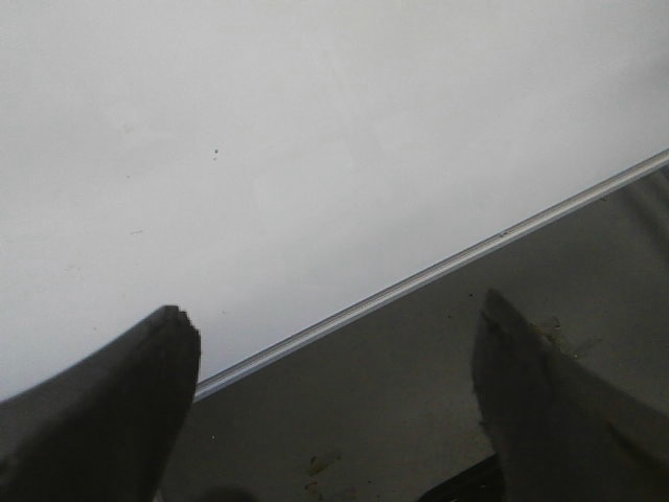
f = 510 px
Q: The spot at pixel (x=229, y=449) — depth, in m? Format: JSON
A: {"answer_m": 1.046}
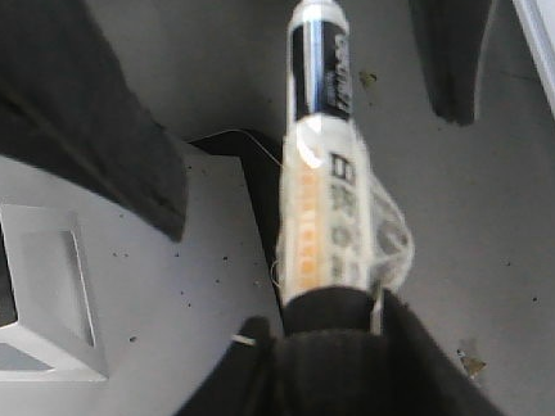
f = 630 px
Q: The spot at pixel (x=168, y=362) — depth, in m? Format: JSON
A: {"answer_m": 0.652}
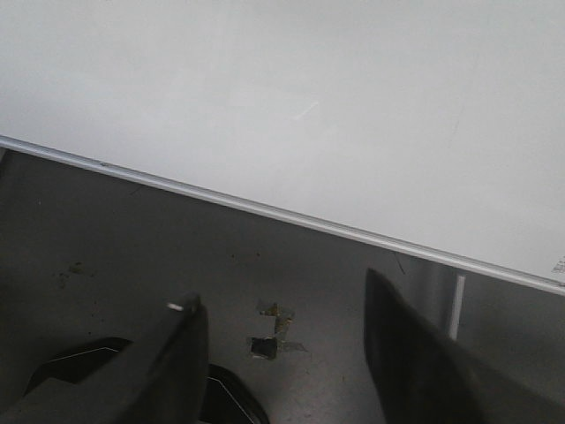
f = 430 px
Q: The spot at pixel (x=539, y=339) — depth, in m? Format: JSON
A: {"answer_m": 1.033}
